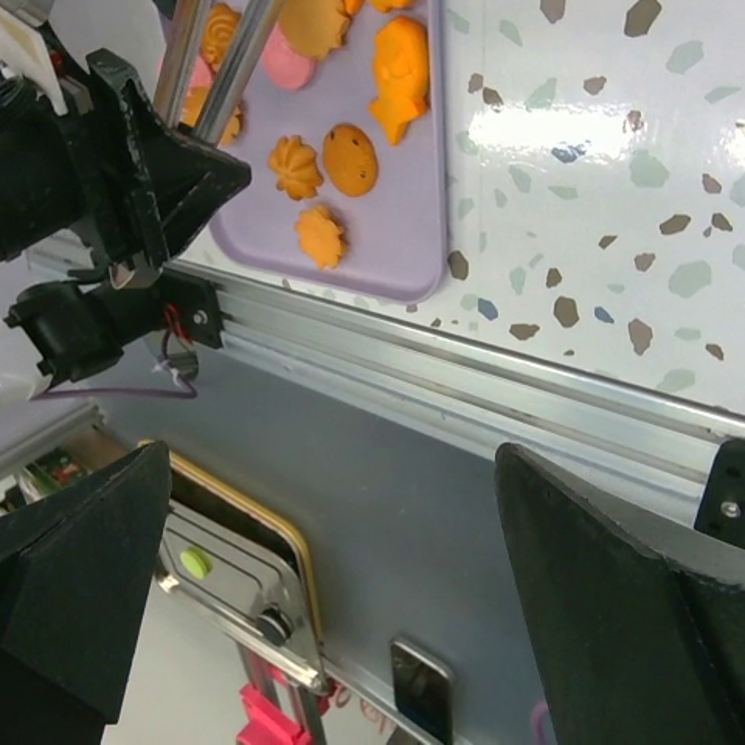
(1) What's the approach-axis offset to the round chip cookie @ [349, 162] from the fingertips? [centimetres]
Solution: about 26.3 cm
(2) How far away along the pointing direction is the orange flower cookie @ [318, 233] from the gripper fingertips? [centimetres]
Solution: about 26.2 cm
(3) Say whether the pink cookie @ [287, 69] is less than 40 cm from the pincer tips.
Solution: yes
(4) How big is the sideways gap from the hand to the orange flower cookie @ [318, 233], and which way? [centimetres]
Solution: left: 1.1 cm
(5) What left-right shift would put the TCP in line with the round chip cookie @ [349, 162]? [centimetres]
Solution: right: 0.9 cm
